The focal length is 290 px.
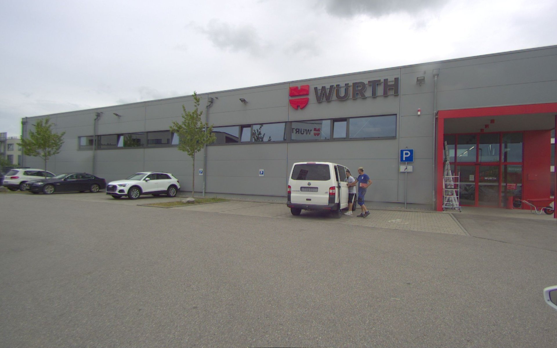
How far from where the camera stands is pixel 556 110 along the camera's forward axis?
37.1 ft

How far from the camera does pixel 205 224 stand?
816 centimetres

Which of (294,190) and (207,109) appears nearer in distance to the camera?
(294,190)

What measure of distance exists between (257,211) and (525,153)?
1454 centimetres

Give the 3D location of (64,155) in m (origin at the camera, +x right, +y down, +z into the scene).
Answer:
(-19.82, -1.86, 26.16)

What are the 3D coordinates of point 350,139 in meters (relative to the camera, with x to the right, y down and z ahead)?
(3.66, -1.83, 15.02)

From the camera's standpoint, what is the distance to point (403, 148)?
13.8m

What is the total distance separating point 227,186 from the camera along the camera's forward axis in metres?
18.3

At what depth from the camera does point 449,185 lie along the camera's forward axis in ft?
44.0

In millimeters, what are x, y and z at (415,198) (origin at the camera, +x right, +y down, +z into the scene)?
(6436, 1046, 13637)

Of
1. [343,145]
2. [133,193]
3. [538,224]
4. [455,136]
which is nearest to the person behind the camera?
[538,224]

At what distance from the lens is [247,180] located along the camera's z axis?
695 inches

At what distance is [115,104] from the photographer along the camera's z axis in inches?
911

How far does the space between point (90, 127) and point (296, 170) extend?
2231 cm

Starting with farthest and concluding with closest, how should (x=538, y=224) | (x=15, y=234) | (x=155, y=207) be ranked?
(x=155, y=207)
(x=538, y=224)
(x=15, y=234)

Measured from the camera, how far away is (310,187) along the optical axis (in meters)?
10.1

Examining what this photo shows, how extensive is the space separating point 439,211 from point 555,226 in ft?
12.3

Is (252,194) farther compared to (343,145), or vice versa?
(252,194)

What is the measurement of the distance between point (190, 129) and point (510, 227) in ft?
45.3

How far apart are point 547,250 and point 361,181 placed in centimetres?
548

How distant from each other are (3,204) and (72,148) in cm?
1547

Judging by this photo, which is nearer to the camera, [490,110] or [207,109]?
[490,110]

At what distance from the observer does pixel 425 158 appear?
44.2 feet
